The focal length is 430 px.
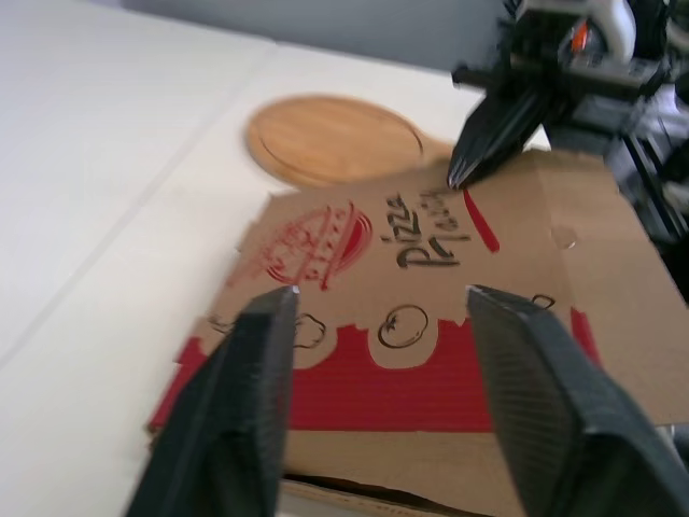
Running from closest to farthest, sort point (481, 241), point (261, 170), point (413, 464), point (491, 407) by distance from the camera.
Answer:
1. point (491, 407)
2. point (413, 464)
3. point (481, 241)
4. point (261, 170)

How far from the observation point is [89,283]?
0.279m

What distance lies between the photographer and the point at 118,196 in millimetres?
342

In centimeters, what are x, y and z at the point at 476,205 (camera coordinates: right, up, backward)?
(6.6, 2.7, -21.2)

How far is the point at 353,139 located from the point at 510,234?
284 millimetres

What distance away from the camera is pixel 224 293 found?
21.0 centimetres

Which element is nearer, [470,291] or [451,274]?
[470,291]

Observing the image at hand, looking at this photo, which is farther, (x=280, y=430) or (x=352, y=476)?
(x=352, y=476)

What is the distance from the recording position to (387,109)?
496 millimetres

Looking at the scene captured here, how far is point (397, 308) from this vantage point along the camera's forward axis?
186mm

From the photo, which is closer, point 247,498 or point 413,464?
point 247,498

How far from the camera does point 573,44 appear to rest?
0.665 feet

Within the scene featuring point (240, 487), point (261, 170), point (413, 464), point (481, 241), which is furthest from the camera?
point (261, 170)

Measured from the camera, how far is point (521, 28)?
0.208 meters

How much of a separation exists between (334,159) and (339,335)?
0.252 metres

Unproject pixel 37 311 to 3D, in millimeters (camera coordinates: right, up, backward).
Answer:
(-190, -33, -259)

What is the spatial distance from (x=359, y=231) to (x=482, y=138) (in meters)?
0.079

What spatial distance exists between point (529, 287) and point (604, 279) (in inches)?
1.11

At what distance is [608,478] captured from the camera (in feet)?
0.195

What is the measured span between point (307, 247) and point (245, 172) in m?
0.177

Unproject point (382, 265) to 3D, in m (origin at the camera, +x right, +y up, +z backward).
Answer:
(0.018, -0.003, -0.210)

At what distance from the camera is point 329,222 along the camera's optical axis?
0.250 m

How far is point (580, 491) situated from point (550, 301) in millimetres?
104
